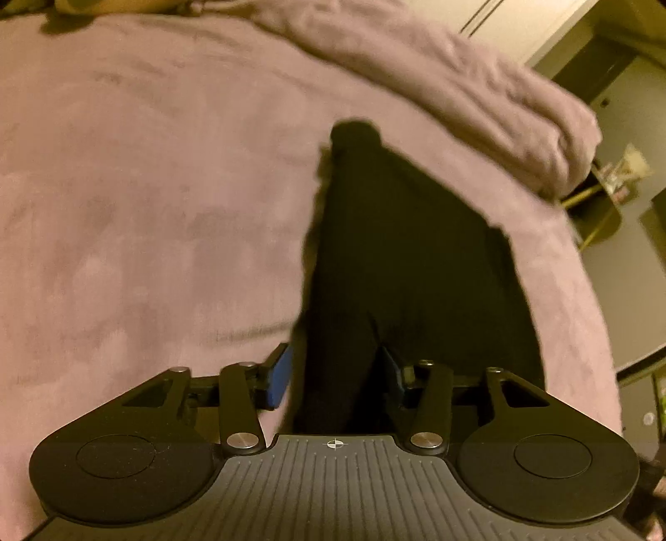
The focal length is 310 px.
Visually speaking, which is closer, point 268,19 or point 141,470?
point 141,470

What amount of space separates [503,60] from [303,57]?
50.7 cm

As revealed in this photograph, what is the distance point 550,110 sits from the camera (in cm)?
49.4

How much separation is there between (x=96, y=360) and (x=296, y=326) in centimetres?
10.3

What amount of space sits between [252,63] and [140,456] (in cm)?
38.8

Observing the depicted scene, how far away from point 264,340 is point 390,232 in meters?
0.11

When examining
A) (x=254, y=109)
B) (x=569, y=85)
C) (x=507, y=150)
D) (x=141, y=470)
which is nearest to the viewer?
(x=141, y=470)

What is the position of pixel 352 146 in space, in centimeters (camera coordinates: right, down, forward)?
(1.3, -10.4, 23.6)

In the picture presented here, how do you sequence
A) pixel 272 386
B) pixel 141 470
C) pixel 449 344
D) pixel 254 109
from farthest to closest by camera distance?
pixel 254 109, pixel 449 344, pixel 272 386, pixel 141 470

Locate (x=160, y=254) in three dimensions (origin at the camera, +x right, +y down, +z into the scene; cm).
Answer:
(-9.2, -1.1, 14.4)

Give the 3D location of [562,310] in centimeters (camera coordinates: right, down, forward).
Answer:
(32.8, 5.0, 36.2)

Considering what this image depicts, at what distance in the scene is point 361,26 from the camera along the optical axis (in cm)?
43.5

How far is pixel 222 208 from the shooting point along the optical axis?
179mm

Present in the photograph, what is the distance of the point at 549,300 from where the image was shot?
0.35m

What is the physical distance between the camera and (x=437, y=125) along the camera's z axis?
0.48 m

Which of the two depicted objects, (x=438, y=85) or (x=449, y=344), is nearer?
(x=449, y=344)

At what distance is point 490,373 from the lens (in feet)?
0.28

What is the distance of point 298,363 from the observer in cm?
14.7

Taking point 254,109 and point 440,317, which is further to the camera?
point 254,109

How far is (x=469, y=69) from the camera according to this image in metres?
0.52

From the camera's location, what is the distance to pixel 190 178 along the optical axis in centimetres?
18.0

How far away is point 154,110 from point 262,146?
0.326 feet

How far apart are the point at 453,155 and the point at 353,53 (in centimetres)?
24.1
